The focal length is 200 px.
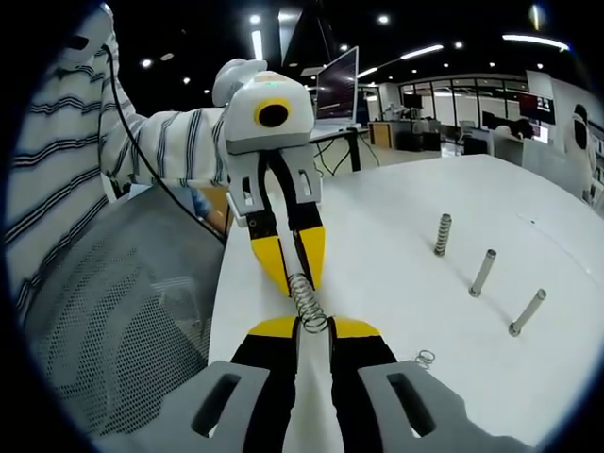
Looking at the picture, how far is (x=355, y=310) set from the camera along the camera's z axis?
0.192m

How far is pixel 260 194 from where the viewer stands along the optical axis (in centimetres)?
15.7

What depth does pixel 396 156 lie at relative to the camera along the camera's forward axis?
3779 mm

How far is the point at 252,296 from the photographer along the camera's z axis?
0.234 m

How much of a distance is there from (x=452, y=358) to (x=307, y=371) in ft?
0.431

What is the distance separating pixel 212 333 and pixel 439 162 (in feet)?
2.659

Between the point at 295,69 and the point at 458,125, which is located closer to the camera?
the point at 458,125

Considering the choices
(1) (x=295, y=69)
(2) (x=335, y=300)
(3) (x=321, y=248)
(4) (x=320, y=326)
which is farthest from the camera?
(1) (x=295, y=69)

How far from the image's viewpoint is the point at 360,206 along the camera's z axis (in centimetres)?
39.5

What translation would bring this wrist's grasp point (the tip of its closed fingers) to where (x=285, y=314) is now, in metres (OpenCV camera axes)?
(-0.031, 0.030, 0.078)

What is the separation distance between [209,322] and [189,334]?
42mm

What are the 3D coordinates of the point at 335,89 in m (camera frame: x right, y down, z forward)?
(0.081, -0.453, 0.520)

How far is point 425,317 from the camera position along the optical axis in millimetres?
162

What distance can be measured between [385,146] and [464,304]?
5190mm

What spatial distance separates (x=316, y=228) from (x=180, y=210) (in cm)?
25.7

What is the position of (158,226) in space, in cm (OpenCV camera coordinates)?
(-23.1, -0.6, 24.0)

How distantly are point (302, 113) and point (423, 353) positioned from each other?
0.225 meters

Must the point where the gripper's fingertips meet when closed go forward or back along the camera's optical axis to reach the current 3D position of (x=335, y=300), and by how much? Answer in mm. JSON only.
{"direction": "forward", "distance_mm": 83}

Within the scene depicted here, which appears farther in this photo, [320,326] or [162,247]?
[162,247]

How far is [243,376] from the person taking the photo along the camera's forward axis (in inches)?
1.99

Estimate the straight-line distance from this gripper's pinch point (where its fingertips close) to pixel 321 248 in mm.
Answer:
55

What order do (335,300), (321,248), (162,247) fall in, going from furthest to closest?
1. (162,247)
2. (335,300)
3. (321,248)

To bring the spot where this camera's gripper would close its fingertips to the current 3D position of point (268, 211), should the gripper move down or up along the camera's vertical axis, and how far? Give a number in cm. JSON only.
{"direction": "up", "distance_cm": 7.7}

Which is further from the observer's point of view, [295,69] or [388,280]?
[295,69]

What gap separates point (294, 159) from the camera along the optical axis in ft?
0.566

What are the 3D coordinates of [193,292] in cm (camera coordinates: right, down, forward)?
(-16.8, 8.9, 24.4)

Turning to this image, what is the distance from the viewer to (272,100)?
0.385 feet
